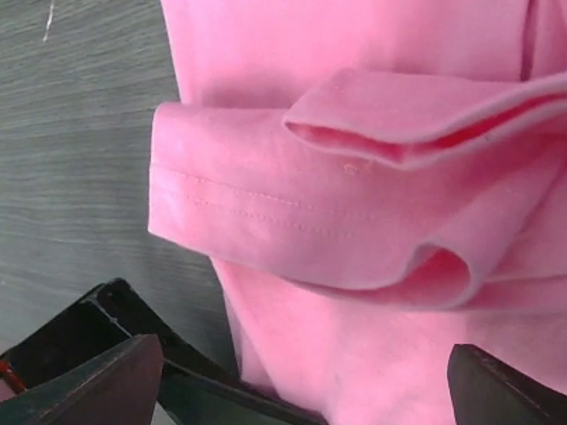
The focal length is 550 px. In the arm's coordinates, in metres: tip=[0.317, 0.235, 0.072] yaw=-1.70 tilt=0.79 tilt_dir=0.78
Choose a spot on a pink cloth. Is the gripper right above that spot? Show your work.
Pink cloth: pixel (419, 154)
Where the gripper would land: (378, 305)
Error right in the image ≈ 0.027 m
Error up in the image ≈ 0.056 m
Image right, in the arm's axes = (cos(yaw), sin(yaw)) = (cos(-1.70), sin(-1.70)) = (-0.129, -0.992)
Image up, in the arm's axes = (-sin(yaw), cos(yaw)) = (0.992, -0.129)
Move = error right · image right + error up · image up = 0.027 · (-0.129, -0.992) + 0.056 · (0.992, -0.129) = (0.052, -0.034) m
Target = tip + move = (0.317, 0.235) + (0.052, -0.034) = (0.369, 0.201) m
Distance to move = √(0.052² + (-0.034)²) = 0.062 m
Lined up (within 0.02 m)? 0.062 ≥ 0.02, so no
